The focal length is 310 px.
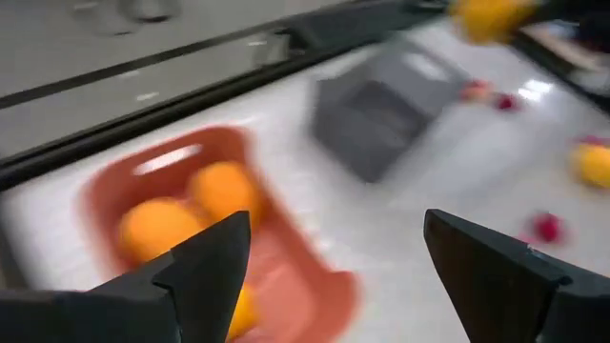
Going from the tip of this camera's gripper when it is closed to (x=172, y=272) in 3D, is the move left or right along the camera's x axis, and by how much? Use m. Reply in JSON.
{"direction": "left", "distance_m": 0.038}

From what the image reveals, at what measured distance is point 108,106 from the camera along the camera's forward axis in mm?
1416

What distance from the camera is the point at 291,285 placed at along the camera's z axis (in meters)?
0.296

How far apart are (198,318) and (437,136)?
0.450m

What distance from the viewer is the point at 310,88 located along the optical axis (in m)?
0.457

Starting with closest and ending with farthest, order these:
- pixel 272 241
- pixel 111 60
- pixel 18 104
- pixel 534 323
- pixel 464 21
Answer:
1. pixel 534 323
2. pixel 464 21
3. pixel 272 241
4. pixel 18 104
5. pixel 111 60

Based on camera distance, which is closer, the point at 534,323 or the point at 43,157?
the point at 534,323

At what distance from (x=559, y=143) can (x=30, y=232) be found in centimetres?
71.6

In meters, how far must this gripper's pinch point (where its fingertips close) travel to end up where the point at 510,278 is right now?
0.055

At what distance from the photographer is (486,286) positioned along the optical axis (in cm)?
7.4

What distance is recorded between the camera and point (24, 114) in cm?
130.7

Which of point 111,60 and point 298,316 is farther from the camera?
point 111,60

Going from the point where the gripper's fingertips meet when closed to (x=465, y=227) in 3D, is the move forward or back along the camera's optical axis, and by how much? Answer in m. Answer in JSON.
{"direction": "back", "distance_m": 0.022}

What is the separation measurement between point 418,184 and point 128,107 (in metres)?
1.465

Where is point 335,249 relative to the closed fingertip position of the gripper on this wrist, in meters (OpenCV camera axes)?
(0.020, 0.060, 0.218)

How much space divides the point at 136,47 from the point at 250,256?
178.4 centimetres

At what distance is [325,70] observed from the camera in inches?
19.06

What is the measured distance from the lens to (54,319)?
3.6 cm

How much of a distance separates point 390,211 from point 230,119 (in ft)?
0.753

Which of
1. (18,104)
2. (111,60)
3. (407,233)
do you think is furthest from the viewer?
(111,60)

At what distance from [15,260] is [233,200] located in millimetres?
184

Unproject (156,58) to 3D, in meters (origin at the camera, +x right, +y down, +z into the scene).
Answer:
(-0.808, -0.622, 1.643)

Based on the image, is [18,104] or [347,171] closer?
[347,171]

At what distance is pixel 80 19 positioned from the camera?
65.98 inches

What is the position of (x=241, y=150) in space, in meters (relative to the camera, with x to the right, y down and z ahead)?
(-0.064, -0.024, 0.300)

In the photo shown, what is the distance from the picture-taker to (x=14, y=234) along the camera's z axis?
0.271m

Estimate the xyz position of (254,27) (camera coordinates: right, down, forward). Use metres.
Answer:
(-0.333, -0.933, 1.944)
